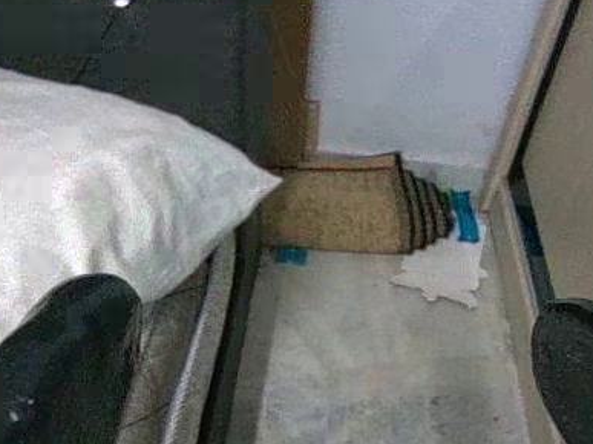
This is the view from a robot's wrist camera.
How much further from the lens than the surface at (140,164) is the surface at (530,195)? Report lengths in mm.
601 mm
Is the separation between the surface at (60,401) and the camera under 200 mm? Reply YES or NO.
YES
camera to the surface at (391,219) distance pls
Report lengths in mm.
1161 mm
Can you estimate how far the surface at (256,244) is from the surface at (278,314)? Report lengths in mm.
127 mm
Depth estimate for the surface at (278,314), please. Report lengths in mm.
1074 mm
